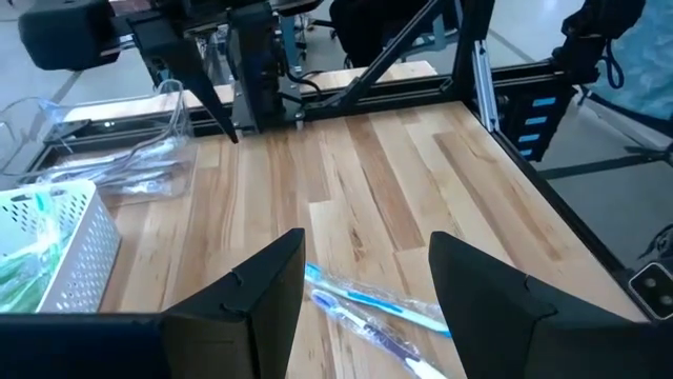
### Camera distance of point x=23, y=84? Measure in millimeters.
Its depth is about 2778 mm.

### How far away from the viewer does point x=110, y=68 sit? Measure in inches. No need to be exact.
Roughly 115 in.

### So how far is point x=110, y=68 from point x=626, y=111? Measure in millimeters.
Roughly 3817 mm.

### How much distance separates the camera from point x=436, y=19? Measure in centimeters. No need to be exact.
The depth is 57 cm.

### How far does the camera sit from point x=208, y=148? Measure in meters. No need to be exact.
Roughly 0.58 m from the viewpoint.

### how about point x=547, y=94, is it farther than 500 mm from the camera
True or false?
True

